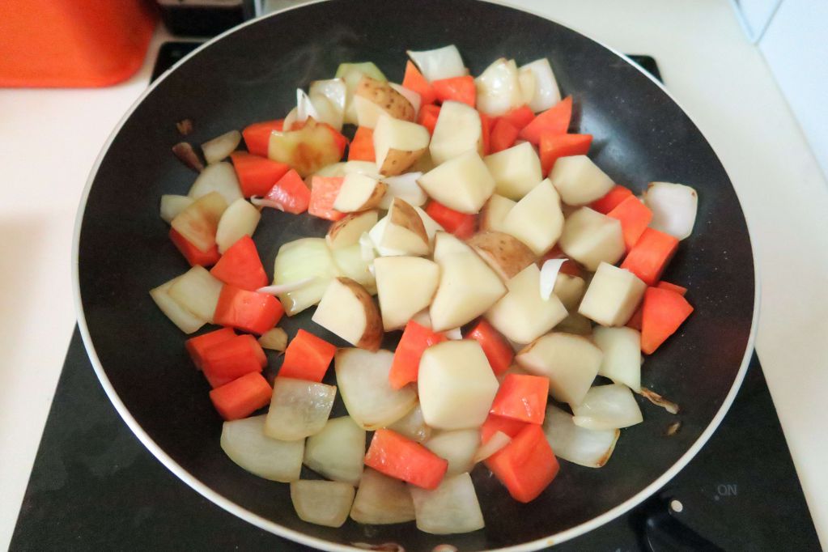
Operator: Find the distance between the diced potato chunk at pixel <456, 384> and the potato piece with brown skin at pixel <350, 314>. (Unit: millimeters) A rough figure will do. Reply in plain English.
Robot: roughly 51 mm
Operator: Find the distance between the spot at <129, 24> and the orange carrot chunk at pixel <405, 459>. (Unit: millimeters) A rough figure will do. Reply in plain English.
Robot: roughly 253 mm
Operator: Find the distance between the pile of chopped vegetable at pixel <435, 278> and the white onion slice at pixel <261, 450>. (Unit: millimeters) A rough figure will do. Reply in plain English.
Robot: roughly 93 mm
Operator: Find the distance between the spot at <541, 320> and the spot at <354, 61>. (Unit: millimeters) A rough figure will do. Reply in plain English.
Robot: roughly 170 mm
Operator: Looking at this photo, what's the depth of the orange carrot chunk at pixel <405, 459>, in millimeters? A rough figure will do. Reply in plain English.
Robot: The orange carrot chunk at pixel <405, 459> sits about 280 mm away.
